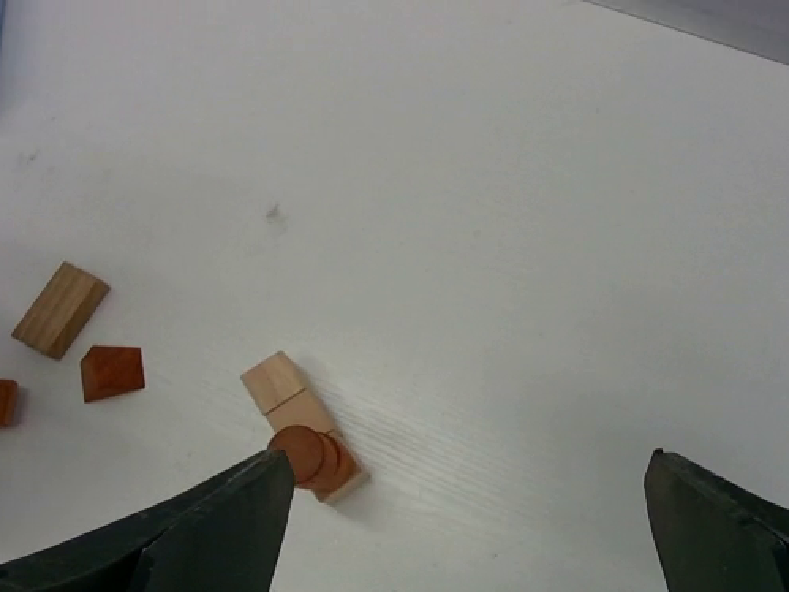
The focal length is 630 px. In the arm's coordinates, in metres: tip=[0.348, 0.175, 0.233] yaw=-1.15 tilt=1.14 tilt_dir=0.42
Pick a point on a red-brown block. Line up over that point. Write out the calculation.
Red-brown block: pixel (109, 368)
Going straight down, the gripper lands at: (475, 521)
Gap right in the picture ~ -0.231 m
Gap up in the picture ~ 0.095 m
Picture right, in the arm's axes = (cos(yaw), sin(yaw)) = (cos(-1.15), sin(-1.15)) = (0.408, -0.913)
Picture up, in the arm's axes = (-sin(yaw), cos(yaw)) = (0.913, 0.408)
Move = gap right * picture right + gap up * picture up = -0.231 * (0.408, -0.913) + 0.095 * (0.913, 0.408) = (-0.008, 0.250) m
Target = tip + move = (0.348, 0.175) + (-0.008, 0.250) = (0.340, 0.425) m
Distance to move = sqrt((-0.008)**2 + 0.250**2) = 0.250 m
Already lined up (within 0.02 m)? 0.250 >= 0.02, so no
